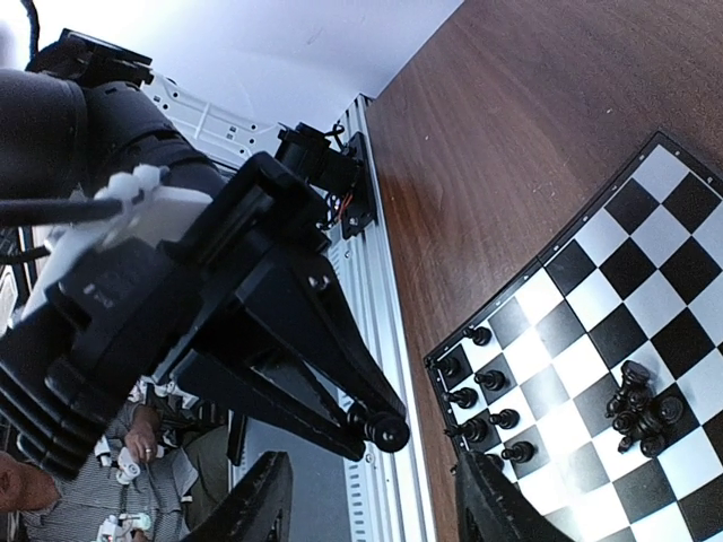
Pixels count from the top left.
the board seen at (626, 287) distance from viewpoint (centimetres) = 20.9
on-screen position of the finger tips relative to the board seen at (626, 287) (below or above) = below
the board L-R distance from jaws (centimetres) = 16.5 right
